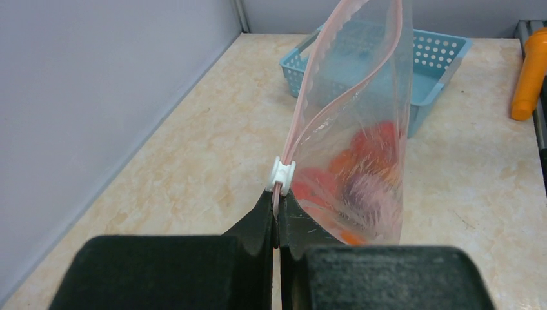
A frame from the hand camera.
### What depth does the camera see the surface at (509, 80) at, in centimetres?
52.6 cm

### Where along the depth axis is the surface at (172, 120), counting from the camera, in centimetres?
64.7 cm

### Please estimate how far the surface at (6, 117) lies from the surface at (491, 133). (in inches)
30.2 in

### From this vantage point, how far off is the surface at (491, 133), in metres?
0.458 m

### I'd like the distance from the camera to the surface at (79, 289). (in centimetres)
3.0 cm

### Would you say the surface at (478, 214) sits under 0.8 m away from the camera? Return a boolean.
True

